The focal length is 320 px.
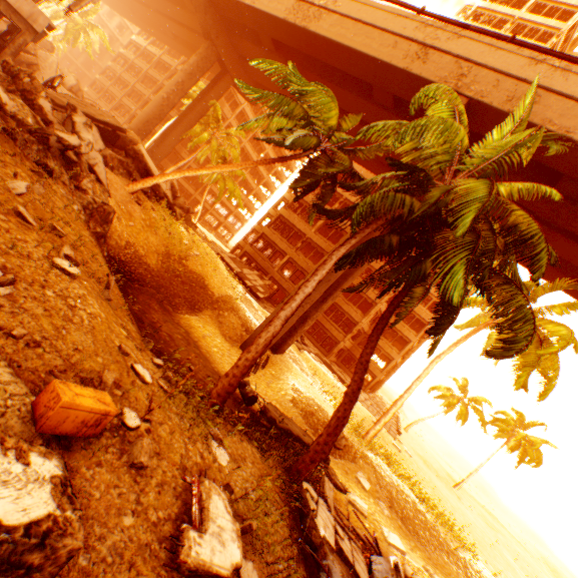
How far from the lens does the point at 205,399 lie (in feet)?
22.7

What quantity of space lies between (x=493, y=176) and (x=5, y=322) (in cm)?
1111

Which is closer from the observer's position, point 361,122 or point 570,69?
point 570,69

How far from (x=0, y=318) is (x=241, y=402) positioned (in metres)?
9.32

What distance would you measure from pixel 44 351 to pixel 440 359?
2032 cm

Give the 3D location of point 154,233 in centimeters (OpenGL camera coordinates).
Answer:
(-722, 293, -1700)

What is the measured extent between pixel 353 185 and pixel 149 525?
41.1 ft

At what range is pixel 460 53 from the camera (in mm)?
16431

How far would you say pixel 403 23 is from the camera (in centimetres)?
1811

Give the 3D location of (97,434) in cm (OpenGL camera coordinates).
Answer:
(-220, -167, -360)

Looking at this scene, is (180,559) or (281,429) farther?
(281,429)

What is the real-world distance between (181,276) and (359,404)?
18.9 m

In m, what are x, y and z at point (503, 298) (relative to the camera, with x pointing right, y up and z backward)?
(6.29, -0.28, -9.62)

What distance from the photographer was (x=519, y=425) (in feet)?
123

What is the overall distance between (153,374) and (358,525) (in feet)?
35.2

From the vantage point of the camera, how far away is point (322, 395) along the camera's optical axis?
2187cm

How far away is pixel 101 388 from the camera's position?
4.08 meters

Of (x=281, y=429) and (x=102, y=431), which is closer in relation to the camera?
(x=102, y=431)

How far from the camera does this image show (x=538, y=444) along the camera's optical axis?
34.7 m

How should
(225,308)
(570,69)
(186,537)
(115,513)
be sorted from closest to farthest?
(115,513) < (186,537) < (570,69) < (225,308)

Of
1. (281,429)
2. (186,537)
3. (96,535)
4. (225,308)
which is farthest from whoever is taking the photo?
(225,308)

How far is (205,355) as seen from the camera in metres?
14.8

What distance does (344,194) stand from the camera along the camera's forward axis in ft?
119
